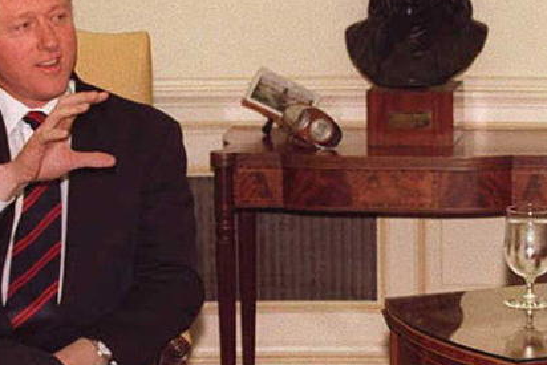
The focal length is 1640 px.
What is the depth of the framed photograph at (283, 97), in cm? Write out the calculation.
Endpoints: (253, 76), (314, 106)
Actual size: about 17.3 cm
Size in the image = sqrt((314 - 253)^2 + (106 - 76)^2) = 68 px
Distance = focal length * actual size / size in the image = 1640 * 17.3 / 68 = 417.2 cm
